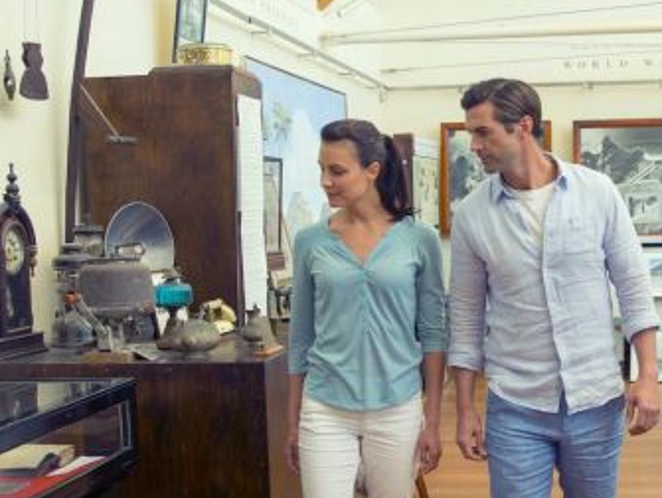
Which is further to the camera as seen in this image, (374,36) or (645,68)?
(645,68)

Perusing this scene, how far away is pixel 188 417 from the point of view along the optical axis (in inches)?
124

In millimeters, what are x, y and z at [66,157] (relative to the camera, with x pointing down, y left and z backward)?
(-348, 994, -4168)

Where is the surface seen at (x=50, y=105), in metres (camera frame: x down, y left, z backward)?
(-0.53, 1.03, -4.10)

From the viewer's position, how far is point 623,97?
33.6 feet

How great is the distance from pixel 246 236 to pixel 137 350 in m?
0.99

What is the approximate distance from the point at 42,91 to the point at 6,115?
149 mm

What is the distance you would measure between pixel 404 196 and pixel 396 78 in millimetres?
8159

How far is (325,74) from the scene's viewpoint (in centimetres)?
870

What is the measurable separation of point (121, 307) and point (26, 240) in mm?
369

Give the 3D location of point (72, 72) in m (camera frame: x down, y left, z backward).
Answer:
(-0.68, 0.98, -4.20)

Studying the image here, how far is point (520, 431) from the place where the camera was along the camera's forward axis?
268 cm

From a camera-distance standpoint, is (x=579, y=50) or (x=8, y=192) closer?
(x=8, y=192)

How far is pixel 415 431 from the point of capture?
2.76 meters

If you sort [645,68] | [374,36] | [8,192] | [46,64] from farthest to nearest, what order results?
[645,68] > [374,36] > [46,64] > [8,192]

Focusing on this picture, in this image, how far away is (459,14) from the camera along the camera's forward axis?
1063cm

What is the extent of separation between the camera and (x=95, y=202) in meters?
4.16

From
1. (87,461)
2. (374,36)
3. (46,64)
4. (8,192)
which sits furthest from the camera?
(374,36)

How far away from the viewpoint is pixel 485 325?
284 cm

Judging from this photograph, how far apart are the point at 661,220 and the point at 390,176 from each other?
811 centimetres

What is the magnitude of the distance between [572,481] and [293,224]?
3940mm

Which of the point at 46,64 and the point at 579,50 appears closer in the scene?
the point at 46,64

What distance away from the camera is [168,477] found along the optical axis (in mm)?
3183
